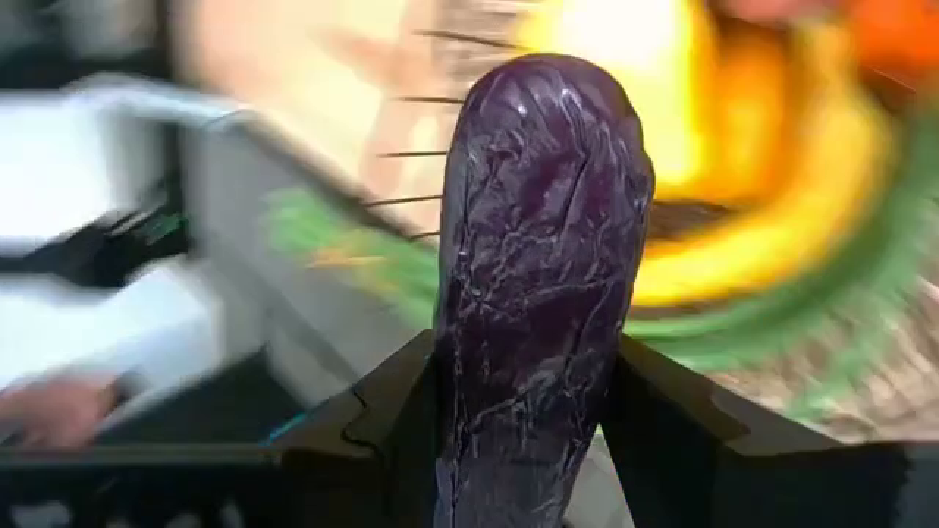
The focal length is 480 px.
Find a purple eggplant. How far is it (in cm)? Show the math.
Location: (542, 251)
Opposite edges: (439, 287), (628, 299)
Span in pixels = √((628 - 439)² + (299 - 287)²) = 189 px
True span ≈ 3.3 cm
Distance from the camera = focal length × true span / span in pixels = 480 × 3.3 / 189 = 8.4 cm
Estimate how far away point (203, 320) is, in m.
2.700
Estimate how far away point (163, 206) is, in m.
0.693
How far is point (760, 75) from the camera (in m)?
0.189
